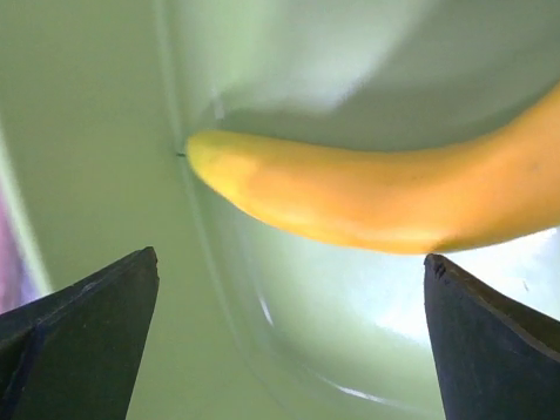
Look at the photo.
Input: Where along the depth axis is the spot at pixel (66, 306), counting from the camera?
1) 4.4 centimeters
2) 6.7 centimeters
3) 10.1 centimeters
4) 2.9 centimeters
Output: 3)
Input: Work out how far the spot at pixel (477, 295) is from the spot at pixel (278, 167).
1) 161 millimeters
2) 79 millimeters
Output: 2)
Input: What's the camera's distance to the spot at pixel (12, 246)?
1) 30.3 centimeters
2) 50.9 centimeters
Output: 1)
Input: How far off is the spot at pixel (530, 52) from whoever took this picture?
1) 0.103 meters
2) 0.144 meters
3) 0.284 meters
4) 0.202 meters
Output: 2)
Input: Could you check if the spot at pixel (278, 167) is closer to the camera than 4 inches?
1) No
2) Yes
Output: 1)
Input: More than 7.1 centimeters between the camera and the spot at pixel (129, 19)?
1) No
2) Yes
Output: 2)
